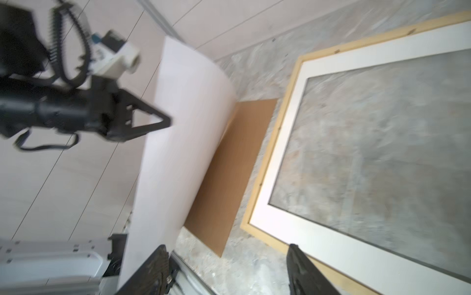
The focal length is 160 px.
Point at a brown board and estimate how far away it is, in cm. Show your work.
Location: (213, 211)
Endpoints: (202, 241), (254, 101)
Span in pixels = √((254 − 202)² + (241 − 101)²) = 149 px
True span ≈ 38.9 cm
Distance from the camera = focal length × true span ÷ span in pixels = 160 × 38.9 ÷ 149 = 41.8 cm
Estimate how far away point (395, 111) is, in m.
0.275
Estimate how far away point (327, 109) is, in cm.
34.6
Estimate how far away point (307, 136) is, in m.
0.352
